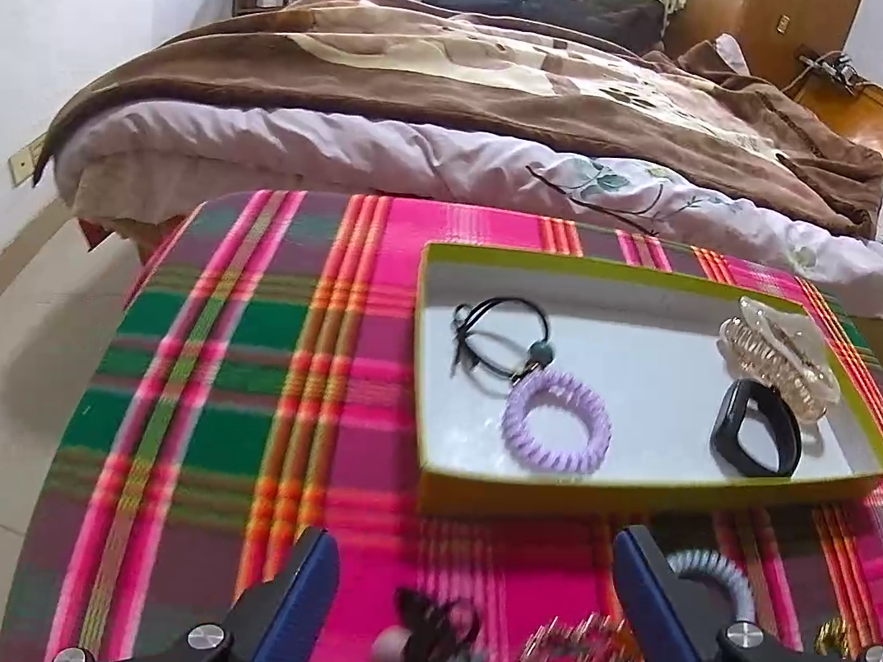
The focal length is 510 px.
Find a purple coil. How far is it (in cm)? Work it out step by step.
Pixel: (550, 384)
Edges: (505, 405), (610, 440)
Size in the image = sqrt((610 - 505)^2 + (440 - 405)^2) = 111 px
Real size: about 5.2 cm
Distance from the camera = focal length * real size / size in the image = 510 * 5.2 / 111 = 23.9 cm
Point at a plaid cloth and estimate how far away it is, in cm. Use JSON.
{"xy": [244, 409], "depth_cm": 21.4}
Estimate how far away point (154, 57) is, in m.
0.500
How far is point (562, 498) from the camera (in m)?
0.193
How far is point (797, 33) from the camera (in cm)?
138.5
